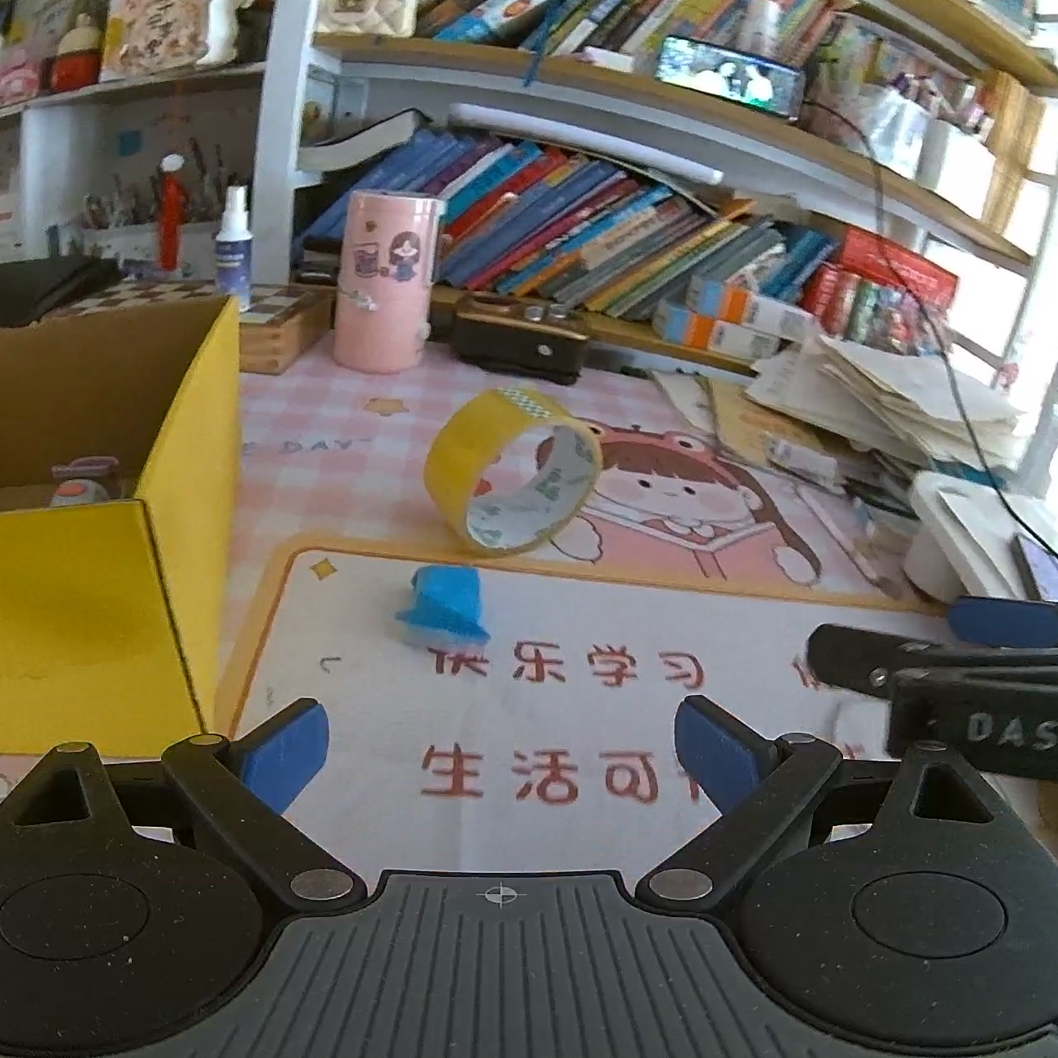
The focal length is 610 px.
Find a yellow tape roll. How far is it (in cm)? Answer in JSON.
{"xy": [493, 523], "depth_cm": 36.1}
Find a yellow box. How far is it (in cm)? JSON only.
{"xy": [24, 627], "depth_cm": 14.8}
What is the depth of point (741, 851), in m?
0.064
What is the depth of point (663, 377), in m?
0.646
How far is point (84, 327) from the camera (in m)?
0.271
